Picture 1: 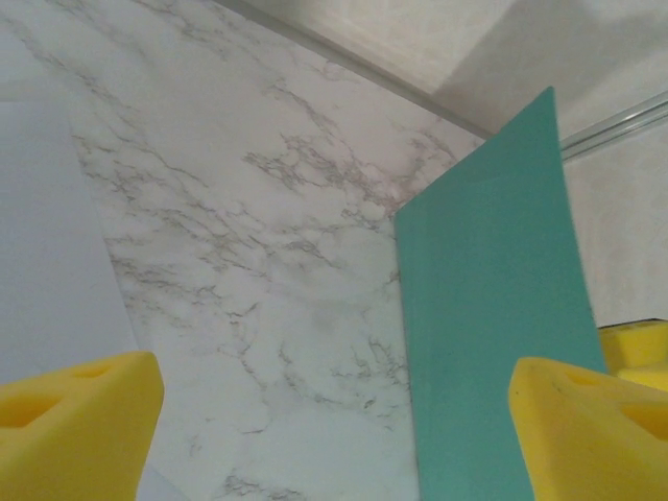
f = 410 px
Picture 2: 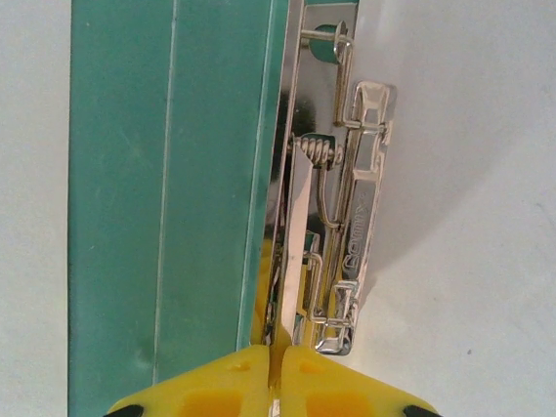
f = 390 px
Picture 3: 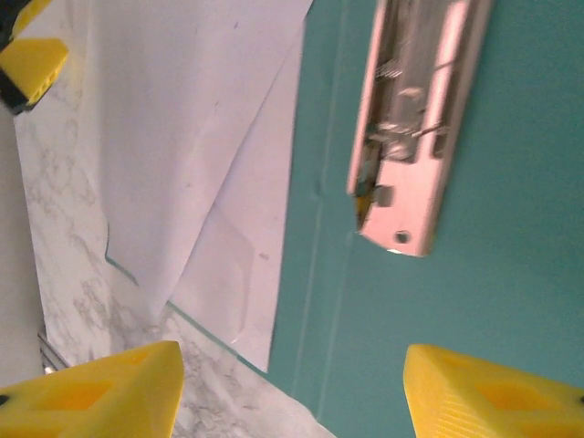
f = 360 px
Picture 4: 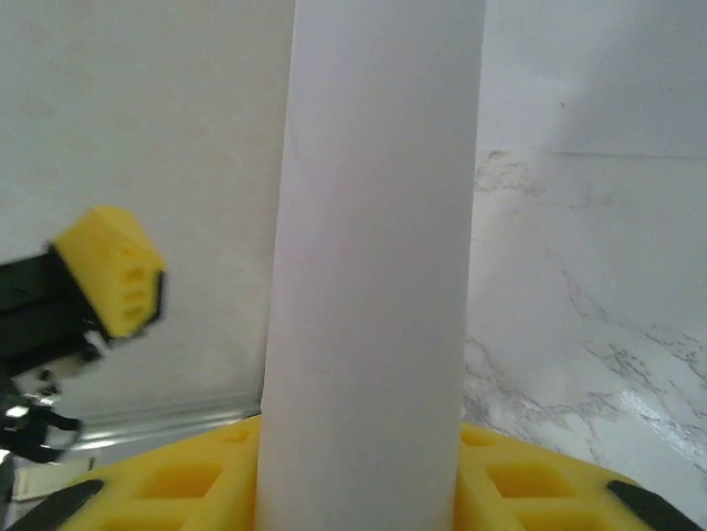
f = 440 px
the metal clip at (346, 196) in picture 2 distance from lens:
8 centimeters.
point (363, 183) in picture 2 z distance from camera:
8 centimeters.
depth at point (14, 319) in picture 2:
8 centimeters.
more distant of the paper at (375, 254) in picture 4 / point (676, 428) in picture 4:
Point (676, 428) in picture 4.
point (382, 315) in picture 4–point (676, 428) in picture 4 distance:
22 centimeters.
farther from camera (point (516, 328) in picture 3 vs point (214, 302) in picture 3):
Point (214, 302) in picture 3.
